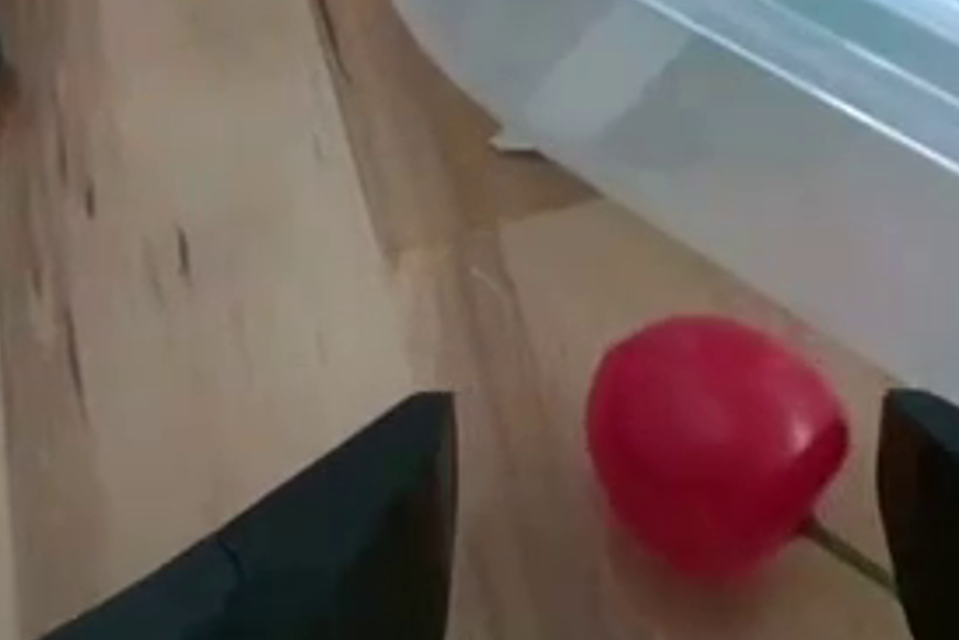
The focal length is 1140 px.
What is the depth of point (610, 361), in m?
0.115
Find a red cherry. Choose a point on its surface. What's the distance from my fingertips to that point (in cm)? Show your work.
Where the fingertips would meet: at (674, 439), depth ≈ 10.9 cm
Red cherry: at (712, 410), depth ≈ 10.8 cm
Ahead = object depth - fingertip depth = 10.8 - 10.9 = -0.1 cm
Right of the fingertips ≈ 0.4 cm
Down from the fingertips ≈ -0.3 cm
Distance = sqrt(ahead^2 + right^2 + down^2) = sqrt((-0.1)^2 + 0.4^2 + (-0.3)^2) = 0.5 cm
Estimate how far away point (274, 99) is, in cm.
15.2
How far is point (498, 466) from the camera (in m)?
0.124
